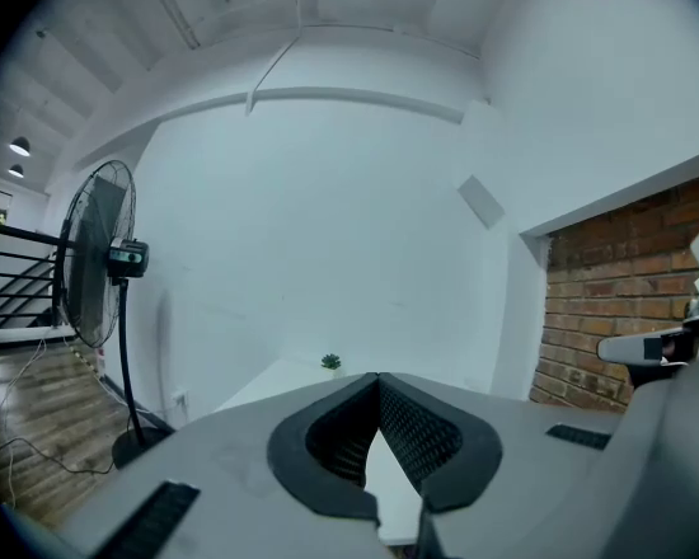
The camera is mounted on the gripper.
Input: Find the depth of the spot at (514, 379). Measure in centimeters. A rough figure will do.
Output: 52 cm
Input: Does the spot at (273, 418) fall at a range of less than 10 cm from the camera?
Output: Yes
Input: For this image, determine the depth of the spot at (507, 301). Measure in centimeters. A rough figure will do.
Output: 55 cm
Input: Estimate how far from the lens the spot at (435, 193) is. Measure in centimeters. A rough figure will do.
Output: 76 cm
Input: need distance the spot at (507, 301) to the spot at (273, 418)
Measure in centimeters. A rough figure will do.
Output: 78 cm
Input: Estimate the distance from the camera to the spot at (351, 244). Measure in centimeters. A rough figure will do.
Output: 76 cm
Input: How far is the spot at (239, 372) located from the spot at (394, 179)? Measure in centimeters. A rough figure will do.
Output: 109 cm
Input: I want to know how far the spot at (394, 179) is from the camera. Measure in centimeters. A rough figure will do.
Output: 78 cm
